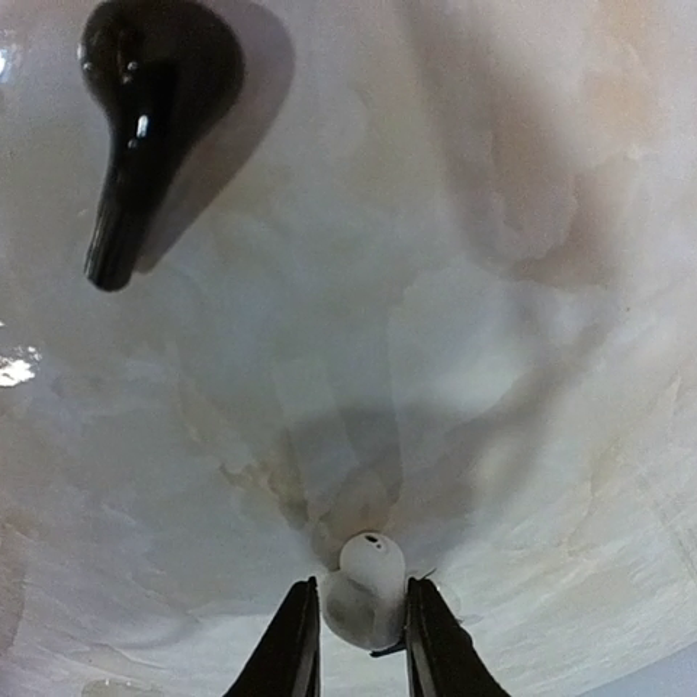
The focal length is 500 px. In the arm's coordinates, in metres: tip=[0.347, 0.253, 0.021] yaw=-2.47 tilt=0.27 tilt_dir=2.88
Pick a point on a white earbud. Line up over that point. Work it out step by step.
White earbud: at (363, 587)
Where the gripper would land: (362, 602)
Error right in the image: about 0.000 m
Error up in the image: about 0.008 m
Image right, in the arm's axes = (cos(yaw), sin(yaw)) = (cos(-2.47), sin(-2.47)) = (-0.783, -0.622)
Image up, in the arm's axes = (-sin(yaw), cos(yaw)) = (0.622, -0.783)
Move = error right * image right + error up * image up = 0.000 * (-0.783, -0.622) + 0.008 * (0.622, -0.783) = (0.005, -0.006) m
New position = tip + move = (0.347, 0.253) + (0.005, -0.006) = (0.352, 0.247) m
Distance to move = sqrt(0.005^2 + (-0.006)^2) = 0.008 m
Already lined up (within 0.02 m)? 0.008 < 0.02, so yes
